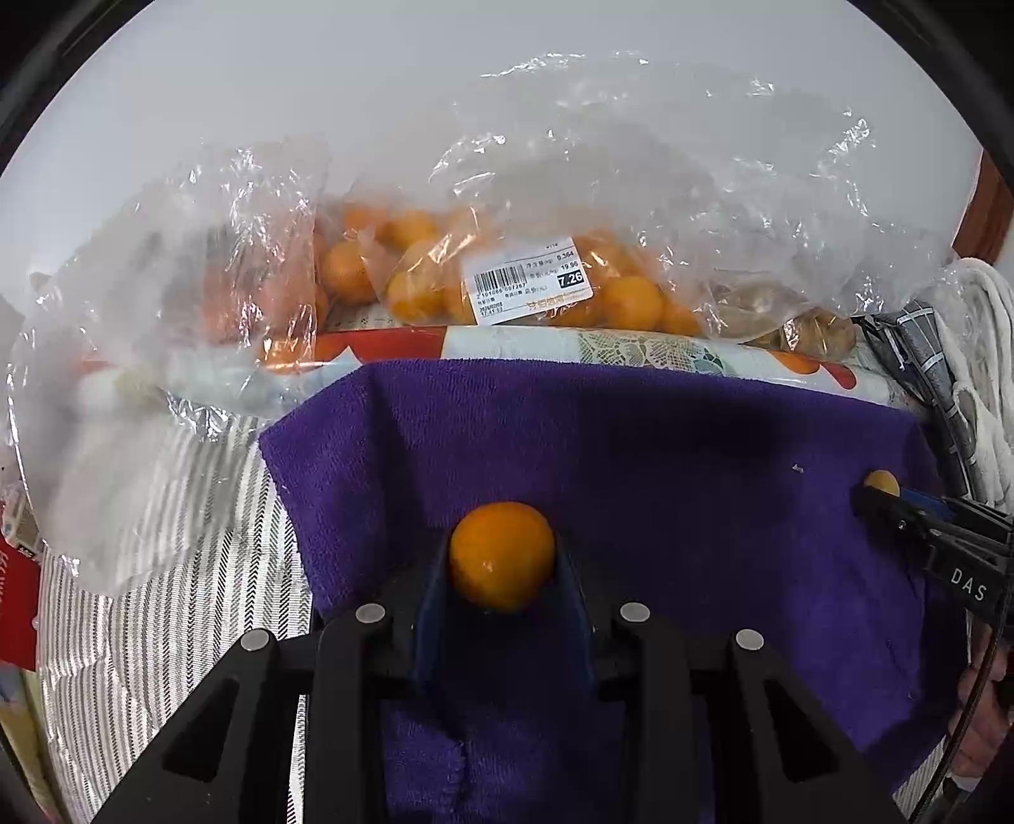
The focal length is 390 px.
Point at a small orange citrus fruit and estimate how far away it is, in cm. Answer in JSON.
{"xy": [500, 551], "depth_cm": 10.1}
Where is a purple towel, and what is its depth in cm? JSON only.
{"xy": [664, 457], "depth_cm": 13.8}
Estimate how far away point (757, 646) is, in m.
0.061
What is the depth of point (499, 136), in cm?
15.6
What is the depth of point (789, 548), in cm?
12.6
